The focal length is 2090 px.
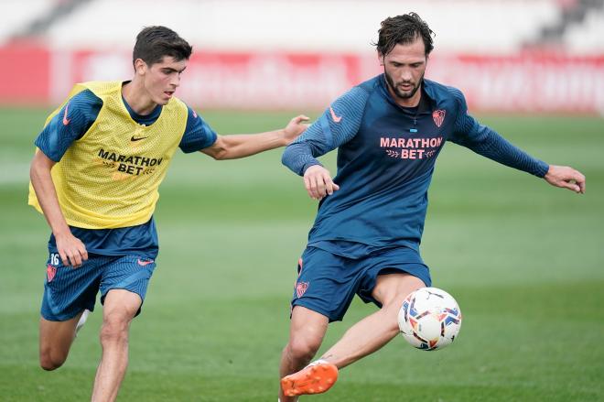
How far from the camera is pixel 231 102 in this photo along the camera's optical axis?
68.6 m

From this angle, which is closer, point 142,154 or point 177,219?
point 142,154

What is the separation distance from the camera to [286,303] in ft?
70.4

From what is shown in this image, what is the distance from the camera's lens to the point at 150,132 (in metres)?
13.7

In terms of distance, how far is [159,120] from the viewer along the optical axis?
13797 mm

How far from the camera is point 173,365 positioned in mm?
16359

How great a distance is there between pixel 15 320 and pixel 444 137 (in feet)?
22.6

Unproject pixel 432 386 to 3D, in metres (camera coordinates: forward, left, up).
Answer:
(15.40, -0.96, -1.37)

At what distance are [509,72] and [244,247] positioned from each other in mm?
43443

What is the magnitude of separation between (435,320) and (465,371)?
4.26m

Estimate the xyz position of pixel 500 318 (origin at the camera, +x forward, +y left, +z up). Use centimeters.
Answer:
(1995, -189, -112)

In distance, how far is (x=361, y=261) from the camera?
43.3 ft

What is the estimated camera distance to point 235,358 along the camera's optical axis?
1697 cm

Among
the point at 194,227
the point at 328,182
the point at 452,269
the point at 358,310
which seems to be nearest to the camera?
the point at 328,182

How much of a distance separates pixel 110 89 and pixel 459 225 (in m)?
18.1

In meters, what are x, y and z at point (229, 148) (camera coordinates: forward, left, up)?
(15.10, 0.53, 0.38)

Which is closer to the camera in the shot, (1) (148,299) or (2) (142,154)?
(2) (142,154)

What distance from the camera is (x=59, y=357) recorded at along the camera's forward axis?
47.5 ft

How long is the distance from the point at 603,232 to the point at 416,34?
17.8 metres

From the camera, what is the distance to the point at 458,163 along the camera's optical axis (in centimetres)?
4587

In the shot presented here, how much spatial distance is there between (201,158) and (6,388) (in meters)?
32.8

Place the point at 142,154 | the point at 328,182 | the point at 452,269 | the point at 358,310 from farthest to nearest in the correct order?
the point at 452,269 → the point at 358,310 → the point at 142,154 → the point at 328,182

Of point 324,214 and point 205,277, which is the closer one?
point 324,214
